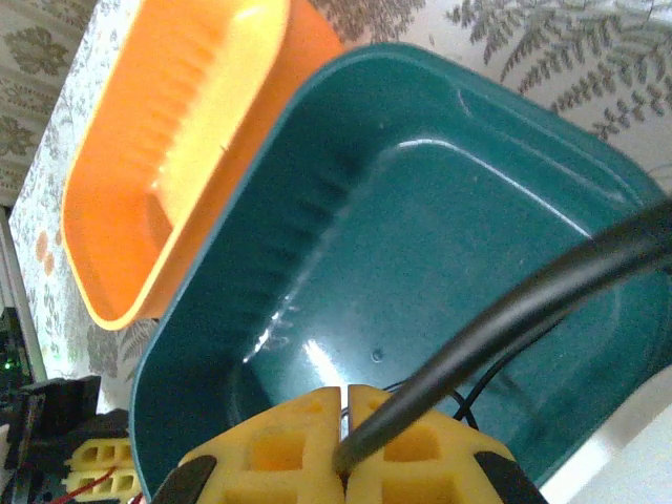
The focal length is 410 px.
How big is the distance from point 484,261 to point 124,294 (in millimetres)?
242

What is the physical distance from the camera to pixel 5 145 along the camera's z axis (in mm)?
617

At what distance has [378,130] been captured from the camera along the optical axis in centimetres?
20.8

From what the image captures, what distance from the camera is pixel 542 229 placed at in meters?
0.167

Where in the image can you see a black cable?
(505, 326)

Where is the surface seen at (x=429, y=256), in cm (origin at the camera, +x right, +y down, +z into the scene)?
(4.3, 0.2, 19.6)

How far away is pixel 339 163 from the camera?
0.702 ft

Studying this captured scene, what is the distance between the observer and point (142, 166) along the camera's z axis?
343 millimetres

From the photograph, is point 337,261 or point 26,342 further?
point 26,342

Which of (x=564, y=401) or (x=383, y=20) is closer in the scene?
(x=564, y=401)

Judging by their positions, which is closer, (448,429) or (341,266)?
(448,429)

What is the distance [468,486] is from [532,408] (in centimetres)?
12.6

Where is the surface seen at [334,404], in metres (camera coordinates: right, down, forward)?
(-0.001, 0.030, 0.080)

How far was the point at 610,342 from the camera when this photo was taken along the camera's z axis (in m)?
0.146

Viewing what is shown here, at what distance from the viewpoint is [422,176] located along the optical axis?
0.203m

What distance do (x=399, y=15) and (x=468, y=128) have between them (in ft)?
0.325

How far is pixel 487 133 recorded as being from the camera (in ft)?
0.534

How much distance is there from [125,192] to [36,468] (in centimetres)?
20.8
